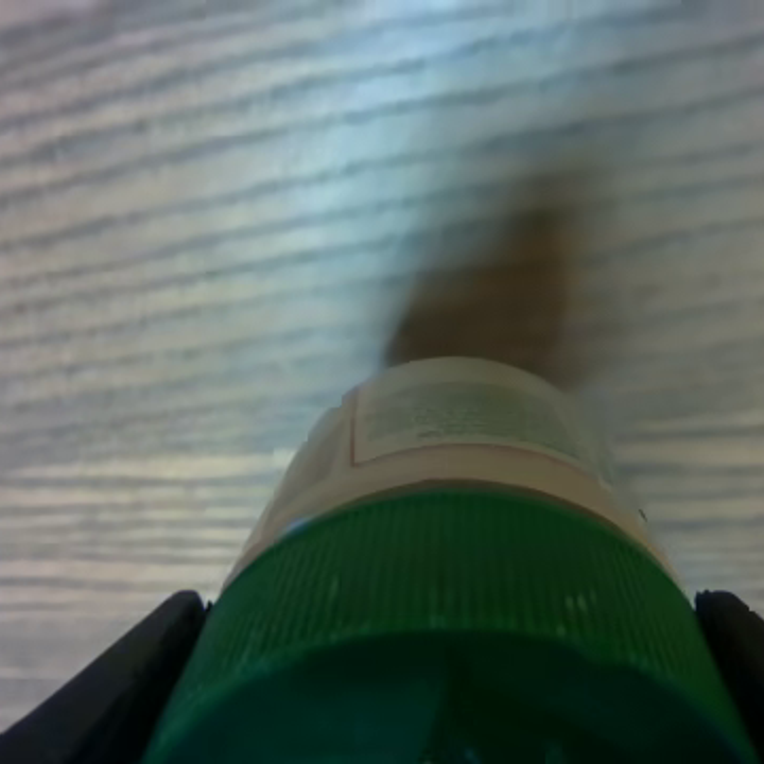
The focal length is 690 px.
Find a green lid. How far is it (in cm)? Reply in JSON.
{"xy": [457, 627], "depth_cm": 6.0}
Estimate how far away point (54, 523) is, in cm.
20.1
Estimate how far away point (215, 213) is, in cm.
17.0
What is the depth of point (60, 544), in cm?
20.3
